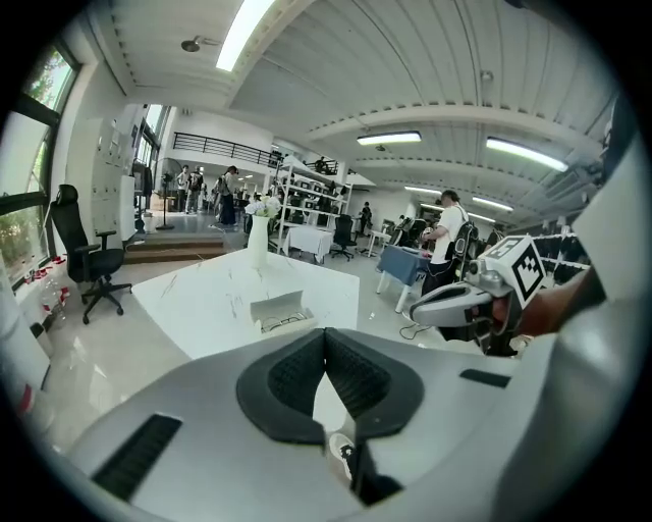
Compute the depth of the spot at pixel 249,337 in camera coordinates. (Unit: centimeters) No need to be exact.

32

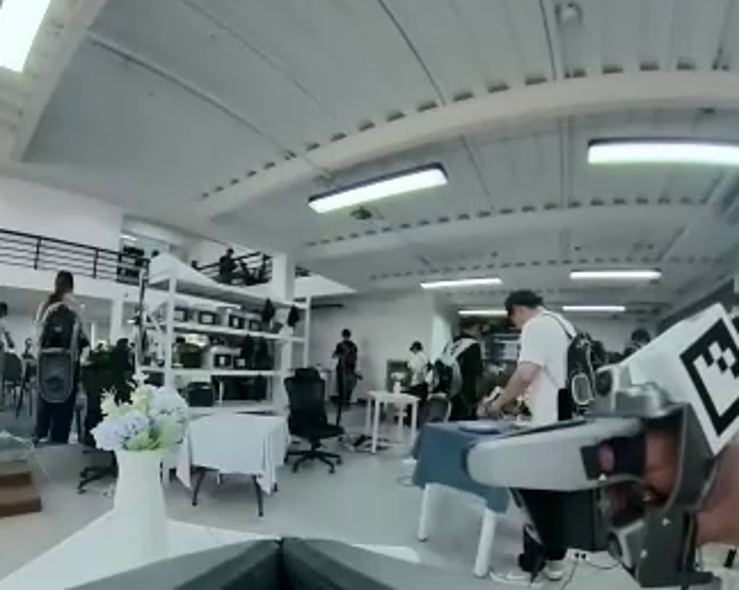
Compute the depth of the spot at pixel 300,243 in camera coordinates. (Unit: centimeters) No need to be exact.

508

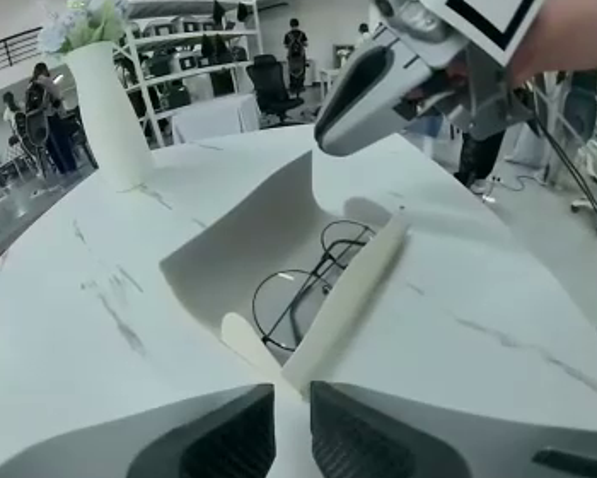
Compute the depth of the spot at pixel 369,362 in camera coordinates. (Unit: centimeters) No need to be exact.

13

